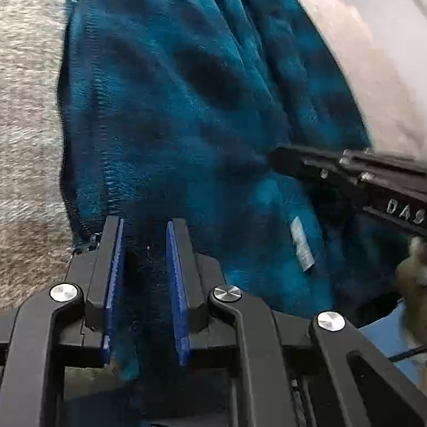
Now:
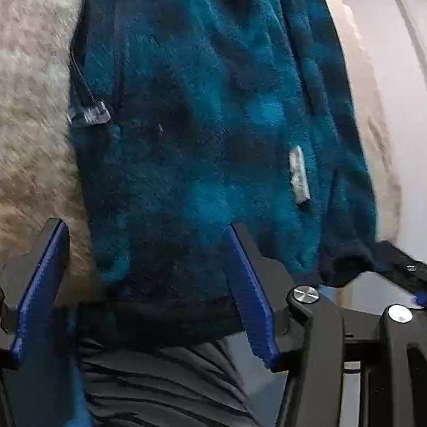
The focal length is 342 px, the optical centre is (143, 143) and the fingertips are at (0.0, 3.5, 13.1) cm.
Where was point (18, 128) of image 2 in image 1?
[29, 265]
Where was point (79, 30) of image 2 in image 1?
[65, 163]
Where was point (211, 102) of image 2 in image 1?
[202, 199]
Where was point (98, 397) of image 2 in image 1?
out of view
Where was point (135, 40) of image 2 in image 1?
[114, 168]
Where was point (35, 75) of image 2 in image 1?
[34, 217]
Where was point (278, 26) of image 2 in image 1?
[264, 89]
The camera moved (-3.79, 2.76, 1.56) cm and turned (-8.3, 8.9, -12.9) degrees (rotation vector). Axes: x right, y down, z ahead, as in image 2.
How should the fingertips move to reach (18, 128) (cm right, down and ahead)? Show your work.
In image 1: (29, 265)
Lens distortion: too large to triangulate
Estimated depth ≈ 13.2 cm
Right of the camera ≈ -5.1 cm
Down from the camera ≈ -0.6 cm
Offset = (right, down, depth) − fingertips = (-5.1, -0.6, 13.2) − (0.0, 3.5, 13.1) = (-5.1, -4.1, 0.1) cm
Would closing now pinch that exact spot? no
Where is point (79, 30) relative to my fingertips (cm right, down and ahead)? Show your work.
In image 1: (65, 163)
Lens distortion: small
Corrected for the turn = (65, 163) rotated by (8.3, -8.9, 12.9) degrees = (9, 88)
Disparity in x = 9 − 79 = -70 px
Pixels from centre = 9 − 143 = -134 px
Depth = (focal length × move right − pixels from centre × move ahead) / disparity = (342 × (-3.79) − (-134) × 1.56) / (-70) = (-1296.18 − (-209.04)) / (-70) = -1087.14 / (-70) = 15.5 cm
Right of the camera ≈ -3.1 cm
Down from the camera ≈ -5.4 cm
Offset = (right, down, depth) − fingertips = (-3.1, -5.4, 15.5) − (0.0, 3.5, 13.1) = (-3.1, -8.9, 2.4) cm
Would closing now pinch that exact spot? no
